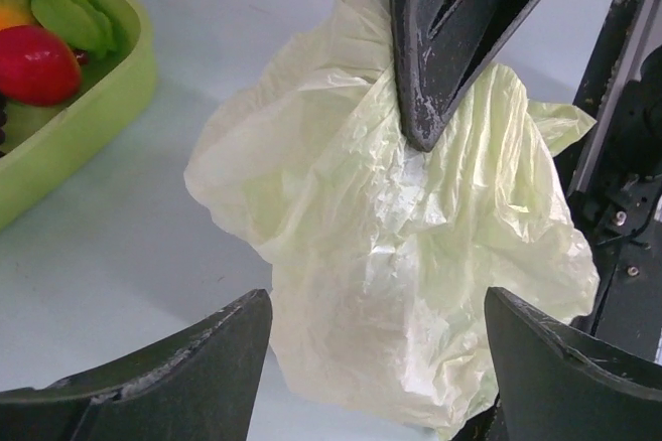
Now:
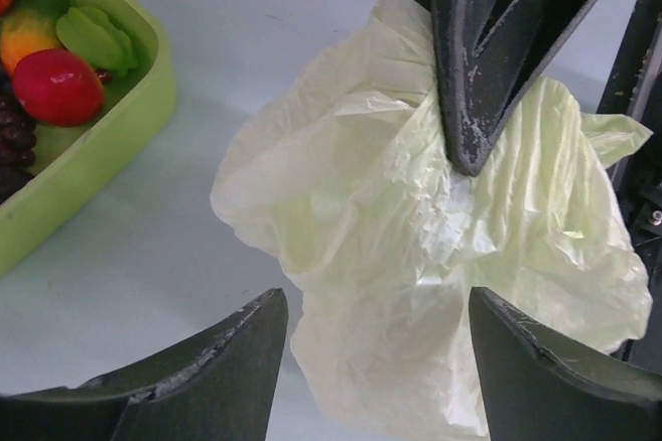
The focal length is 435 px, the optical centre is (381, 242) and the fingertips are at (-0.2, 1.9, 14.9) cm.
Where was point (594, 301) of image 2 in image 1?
[546, 279]
